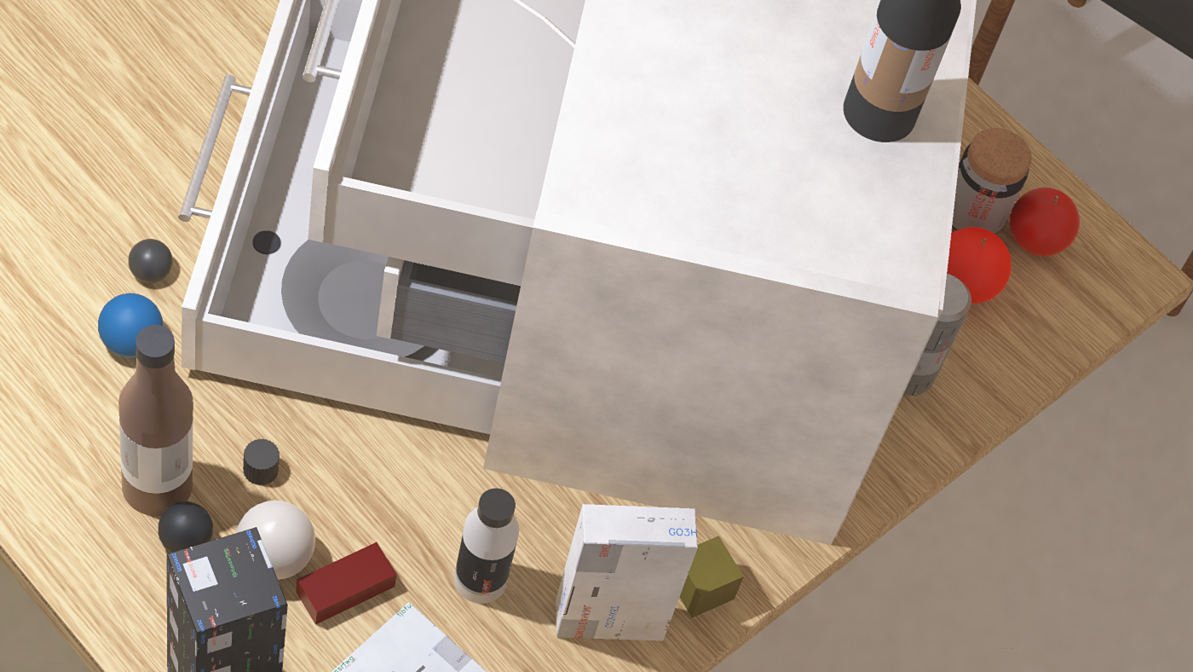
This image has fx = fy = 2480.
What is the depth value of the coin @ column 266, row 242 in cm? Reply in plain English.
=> The camera is separated from the coin @ column 266, row 242 by 226 cm.
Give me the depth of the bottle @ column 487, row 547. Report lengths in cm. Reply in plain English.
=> The camera sees the bottle @ column 487, row 547 at a depth of 203 cm.
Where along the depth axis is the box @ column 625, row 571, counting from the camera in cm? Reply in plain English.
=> In camera coordinates, the box @ column 625, row 571 has a depth of 201 cm.
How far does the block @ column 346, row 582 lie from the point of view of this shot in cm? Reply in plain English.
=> The estimated depth of the block @ column 346, row 582 from the camera is 208 cm.
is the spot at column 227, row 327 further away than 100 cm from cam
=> yes
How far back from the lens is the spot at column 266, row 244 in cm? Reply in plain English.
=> The spot at column 266, row 244 has a depth from the camera of 226 cm.
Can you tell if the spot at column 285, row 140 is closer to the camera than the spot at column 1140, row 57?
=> yes
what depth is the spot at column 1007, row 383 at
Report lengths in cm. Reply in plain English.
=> Along the camera's viewing axis, the spot at column 1007, row 383 is 232 cm out.
